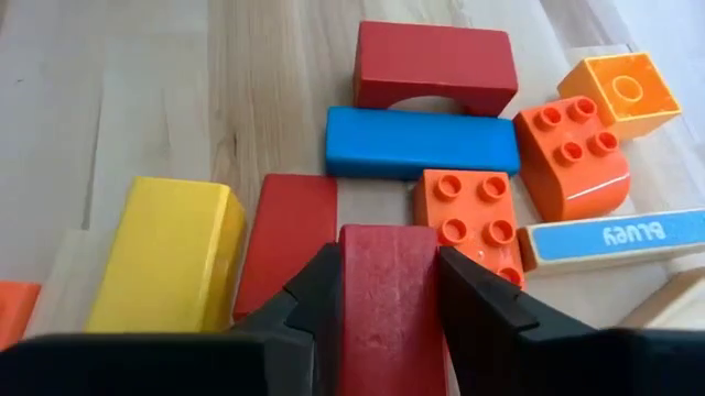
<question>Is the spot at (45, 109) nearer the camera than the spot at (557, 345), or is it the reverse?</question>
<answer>the spot at (557, 345)</answer>
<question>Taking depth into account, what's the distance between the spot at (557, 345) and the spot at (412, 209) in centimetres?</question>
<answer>8.2 centimetres</answer>
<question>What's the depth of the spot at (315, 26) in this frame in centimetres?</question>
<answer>15.2 centimetres</answer>
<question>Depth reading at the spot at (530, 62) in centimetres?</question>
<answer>15.9 centimetres</answer>
